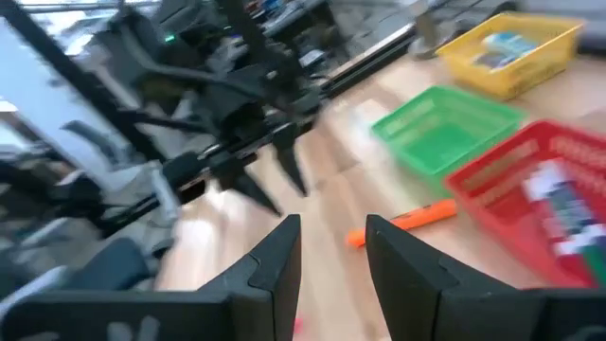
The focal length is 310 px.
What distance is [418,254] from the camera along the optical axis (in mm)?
73

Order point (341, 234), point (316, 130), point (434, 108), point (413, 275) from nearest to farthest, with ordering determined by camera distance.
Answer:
point (413, 275) < point (341, 234) < point (434, 108) < point (316, 130)

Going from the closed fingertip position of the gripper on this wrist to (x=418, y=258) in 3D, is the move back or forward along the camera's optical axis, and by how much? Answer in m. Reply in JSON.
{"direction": "back", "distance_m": 0.038}

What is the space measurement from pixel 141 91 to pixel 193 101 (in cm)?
5.4

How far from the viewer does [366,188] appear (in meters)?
0.430

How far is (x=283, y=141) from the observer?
323 mm

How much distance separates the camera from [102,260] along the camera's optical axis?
1.456 meters

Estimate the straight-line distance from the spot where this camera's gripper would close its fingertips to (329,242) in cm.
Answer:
29.1

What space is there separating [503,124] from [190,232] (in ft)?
1.781

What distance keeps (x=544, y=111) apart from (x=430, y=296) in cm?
41.6

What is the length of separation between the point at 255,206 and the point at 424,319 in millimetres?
499

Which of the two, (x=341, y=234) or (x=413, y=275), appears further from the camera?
(x=341, y=234)

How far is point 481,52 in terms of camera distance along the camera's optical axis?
0.498 m

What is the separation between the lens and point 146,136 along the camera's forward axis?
69.8 cm

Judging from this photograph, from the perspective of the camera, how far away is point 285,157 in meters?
0.323

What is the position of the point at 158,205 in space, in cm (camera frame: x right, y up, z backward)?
(-37.7, -8.6, -78.7)

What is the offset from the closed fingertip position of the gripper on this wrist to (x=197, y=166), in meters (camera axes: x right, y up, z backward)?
(-0.114, 0.024, -0.186)

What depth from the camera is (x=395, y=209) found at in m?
0.374

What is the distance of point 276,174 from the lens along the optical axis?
1.958 feet

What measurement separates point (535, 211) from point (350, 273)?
0.188m

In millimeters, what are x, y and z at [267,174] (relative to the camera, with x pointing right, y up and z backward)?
(-74, -6, -615)

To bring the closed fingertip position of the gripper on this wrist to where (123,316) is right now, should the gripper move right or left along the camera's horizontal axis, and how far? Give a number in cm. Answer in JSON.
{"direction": "left", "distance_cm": 3.2}

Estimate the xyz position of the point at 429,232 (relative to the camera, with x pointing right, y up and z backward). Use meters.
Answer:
(0.133, -0.065, -0.327)

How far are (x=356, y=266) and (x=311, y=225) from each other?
107 mm

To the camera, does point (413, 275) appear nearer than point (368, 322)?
Yes

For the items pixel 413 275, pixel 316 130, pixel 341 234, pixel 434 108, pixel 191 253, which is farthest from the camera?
pixel 316 130

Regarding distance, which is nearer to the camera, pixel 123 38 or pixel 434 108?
pixel 123 38
